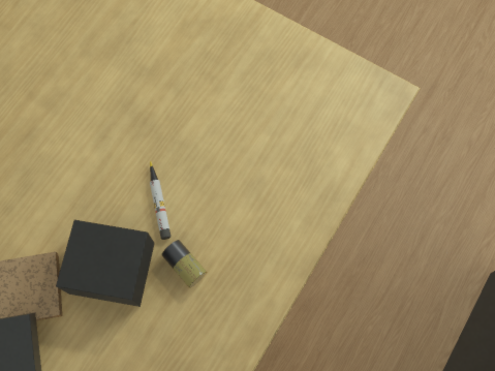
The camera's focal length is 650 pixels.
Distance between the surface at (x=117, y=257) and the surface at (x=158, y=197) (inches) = 4.8
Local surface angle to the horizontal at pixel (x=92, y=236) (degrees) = 0
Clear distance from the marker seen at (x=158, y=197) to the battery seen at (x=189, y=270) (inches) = 0.5
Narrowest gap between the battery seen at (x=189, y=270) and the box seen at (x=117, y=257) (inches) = 0.6
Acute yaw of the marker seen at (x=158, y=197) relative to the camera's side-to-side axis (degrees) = 76
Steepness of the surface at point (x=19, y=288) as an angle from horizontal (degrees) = 0
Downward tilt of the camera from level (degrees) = 73
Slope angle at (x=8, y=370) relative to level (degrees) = 12
